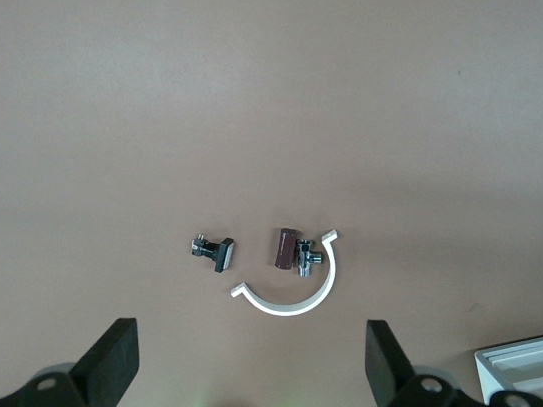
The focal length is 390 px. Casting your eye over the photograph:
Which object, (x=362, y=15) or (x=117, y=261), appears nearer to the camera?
(x=362, y=15)

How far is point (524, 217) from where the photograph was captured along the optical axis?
2.011 feet

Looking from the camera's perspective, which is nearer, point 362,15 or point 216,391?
point 362,15

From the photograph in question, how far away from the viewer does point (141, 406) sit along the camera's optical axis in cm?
70.9

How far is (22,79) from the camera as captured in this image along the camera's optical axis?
59.6 centimetres

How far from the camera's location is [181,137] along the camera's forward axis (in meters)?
0.606

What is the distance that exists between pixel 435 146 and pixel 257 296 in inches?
14.71

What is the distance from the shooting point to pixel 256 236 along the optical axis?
63.5cm

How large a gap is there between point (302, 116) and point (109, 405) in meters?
0.515

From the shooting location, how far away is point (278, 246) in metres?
0.622

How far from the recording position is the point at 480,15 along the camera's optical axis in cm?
55.2

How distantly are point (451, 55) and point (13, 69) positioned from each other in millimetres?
667

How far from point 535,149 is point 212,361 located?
2.082ft

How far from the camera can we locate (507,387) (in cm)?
56.4

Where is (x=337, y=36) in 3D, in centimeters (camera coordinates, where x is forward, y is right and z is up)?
(56.6, 9.8, 24.7)

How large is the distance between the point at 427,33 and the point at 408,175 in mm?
212

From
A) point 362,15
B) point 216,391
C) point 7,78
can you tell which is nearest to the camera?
point 362,15

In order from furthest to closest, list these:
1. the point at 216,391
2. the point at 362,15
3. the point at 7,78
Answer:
1. the point at 216,391
2. the point at 7,78
3. the point at 362,15

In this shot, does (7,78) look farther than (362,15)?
Yes

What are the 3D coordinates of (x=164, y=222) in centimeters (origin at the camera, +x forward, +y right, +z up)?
(63.6, -17.5, -3.1)

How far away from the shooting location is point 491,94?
0.575 metres

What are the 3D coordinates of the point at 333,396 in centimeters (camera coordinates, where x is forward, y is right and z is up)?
(69.1, 11.0, -34.3)

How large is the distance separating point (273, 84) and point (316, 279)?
0.321 m
